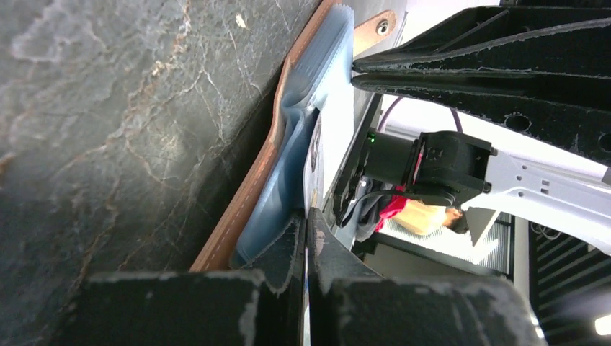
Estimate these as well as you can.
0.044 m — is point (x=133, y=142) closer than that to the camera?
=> no
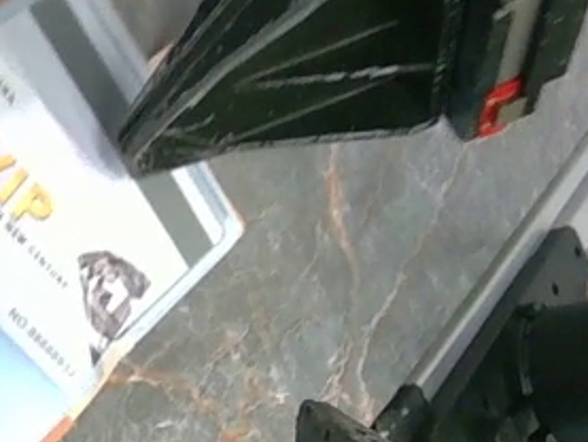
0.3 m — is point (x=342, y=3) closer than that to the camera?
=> yes
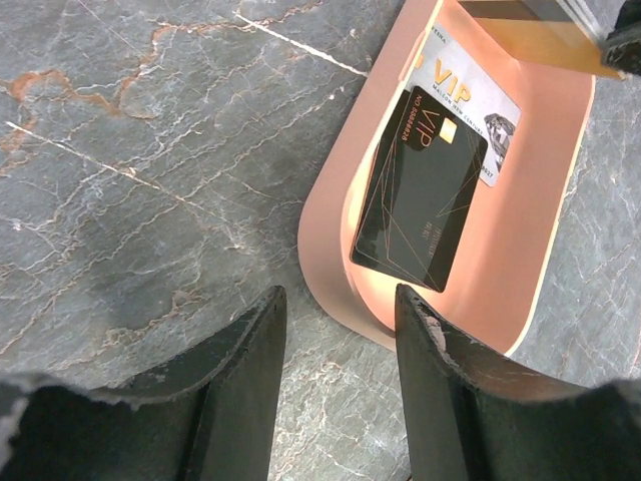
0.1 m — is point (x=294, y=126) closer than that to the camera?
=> no
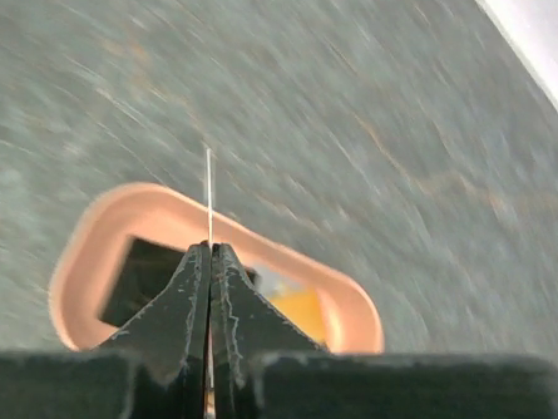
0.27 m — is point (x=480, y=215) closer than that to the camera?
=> no
